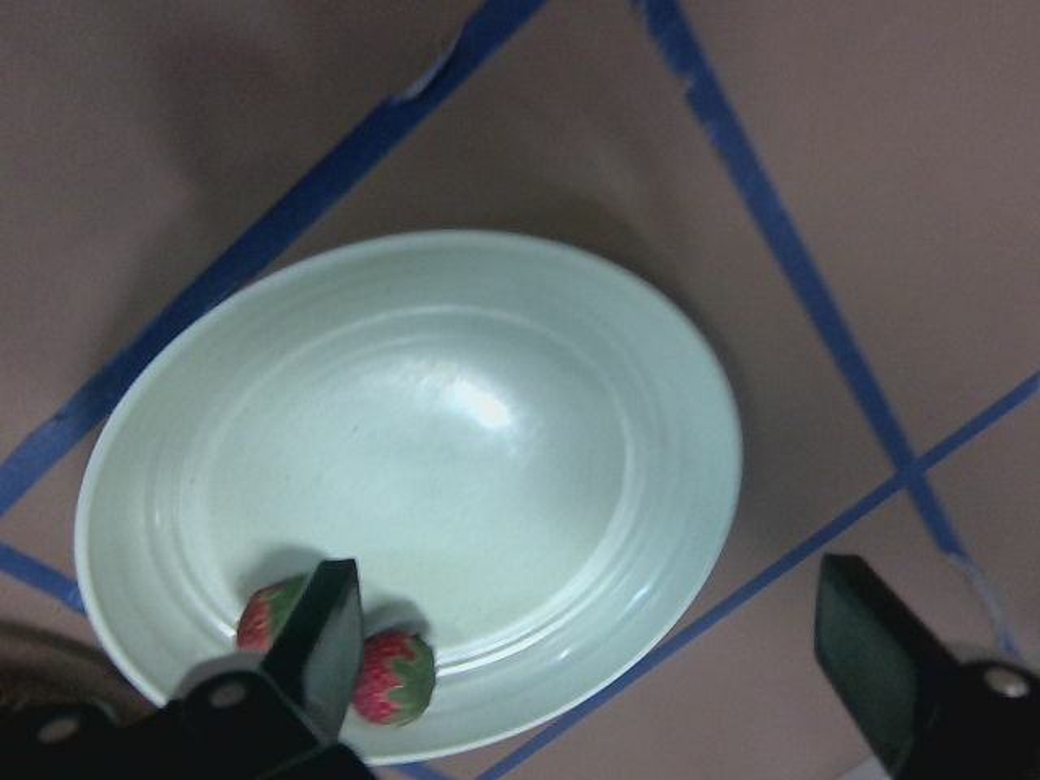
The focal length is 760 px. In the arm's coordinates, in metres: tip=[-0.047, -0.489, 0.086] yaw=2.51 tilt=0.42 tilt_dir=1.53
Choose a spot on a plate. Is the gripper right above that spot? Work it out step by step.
Plate: pixel (481, 415)
Spot straight below the gripper: (508, 380)
Error right in the image: about -0.009 m
Error up in the image: about -0.011 m
Image right, in the arm's axes = (cos(yaw), sin(yaw)) = (cos(2.51), sin(2.51)) = (-0.807, 0.590)
Image up, in the arm's axes = (-sin(yaw), cos(yaw)) = (-0.590, -0.807)
Move = error right * image right + error up * image up = -0.009 * (-0.807, 0.590) + (-0.011) * (-0.590, -0.807) = (0.014, 0.004) m
Goal = tip + move = (-0.047, -0.489) + (0.014, 0.004) = (-0.033, -0.485) m
Distance to move = sqrt(0.014^2 + 0.004^2) = 0.015 m
Lined up (within 0.02 m)? 0.015 < 0.02, so yes
